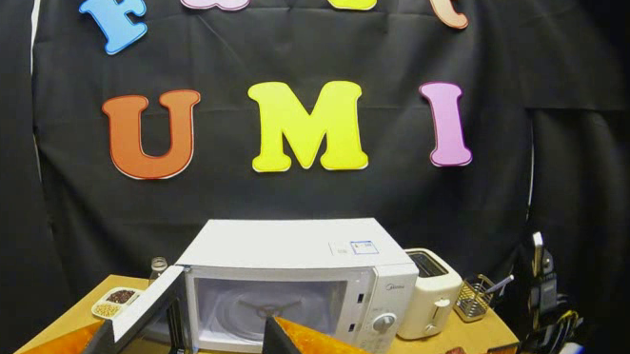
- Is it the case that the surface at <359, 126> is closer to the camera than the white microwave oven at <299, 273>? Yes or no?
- no
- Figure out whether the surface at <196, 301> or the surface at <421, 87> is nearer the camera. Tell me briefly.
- The surface at <196, 301> is closer.
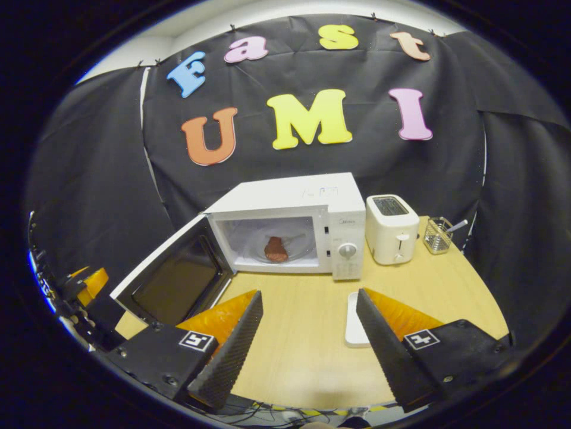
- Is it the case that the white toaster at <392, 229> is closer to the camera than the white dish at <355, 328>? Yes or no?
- no
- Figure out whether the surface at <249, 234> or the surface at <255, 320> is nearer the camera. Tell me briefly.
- The surface at <255, 320> is closer.
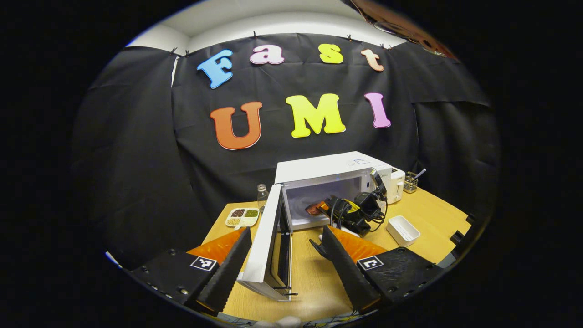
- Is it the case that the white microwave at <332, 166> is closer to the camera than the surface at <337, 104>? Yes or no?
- yes
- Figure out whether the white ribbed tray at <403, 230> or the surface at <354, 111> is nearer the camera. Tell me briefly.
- The white ribbed tray at <403, 230> is closer.
